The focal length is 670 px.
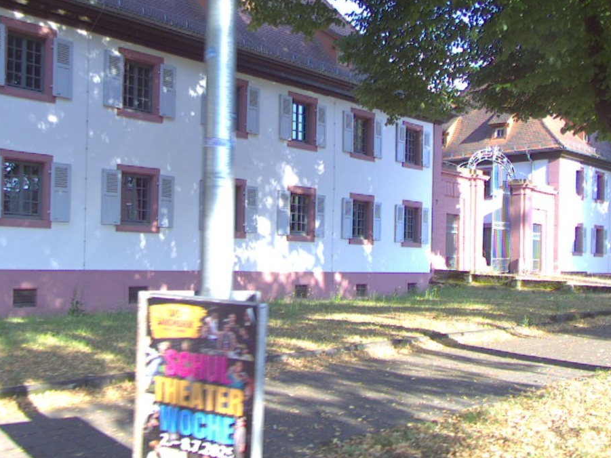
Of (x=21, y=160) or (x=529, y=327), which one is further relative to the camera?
(x=21, y=160)

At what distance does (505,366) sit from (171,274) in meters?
11.0

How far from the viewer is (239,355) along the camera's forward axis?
797 centimetres

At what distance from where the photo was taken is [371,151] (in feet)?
82.1

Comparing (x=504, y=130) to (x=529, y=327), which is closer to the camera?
(x=529, y=327)

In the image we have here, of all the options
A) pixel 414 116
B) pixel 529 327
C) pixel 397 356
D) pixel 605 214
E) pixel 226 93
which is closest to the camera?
pixel 226 93

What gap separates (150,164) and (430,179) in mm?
13635

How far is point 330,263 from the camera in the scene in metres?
23.2

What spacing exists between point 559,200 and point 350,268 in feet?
58.2

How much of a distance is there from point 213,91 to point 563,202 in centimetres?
3653

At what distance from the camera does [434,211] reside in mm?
27995

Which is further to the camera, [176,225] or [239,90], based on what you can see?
[176,225]

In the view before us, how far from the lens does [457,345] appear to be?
10.5 metres

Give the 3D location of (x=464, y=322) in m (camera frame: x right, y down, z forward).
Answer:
(2.76, 1.61, 12.42)

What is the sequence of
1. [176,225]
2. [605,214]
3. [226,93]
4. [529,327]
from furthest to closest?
[605,214] → [176,225] → [529,327] → [226,93]

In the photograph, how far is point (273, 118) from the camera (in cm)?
2120

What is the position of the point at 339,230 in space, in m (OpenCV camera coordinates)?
(1.09, 0.04, 23.50)

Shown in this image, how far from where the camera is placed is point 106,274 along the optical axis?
16437 mm

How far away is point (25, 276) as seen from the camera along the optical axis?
48.4 feet

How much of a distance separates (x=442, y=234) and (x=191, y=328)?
20.0 metres

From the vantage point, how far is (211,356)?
7.67 m

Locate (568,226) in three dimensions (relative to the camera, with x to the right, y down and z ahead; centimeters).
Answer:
(1355, -7, 3768)

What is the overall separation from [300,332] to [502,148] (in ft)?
83.6
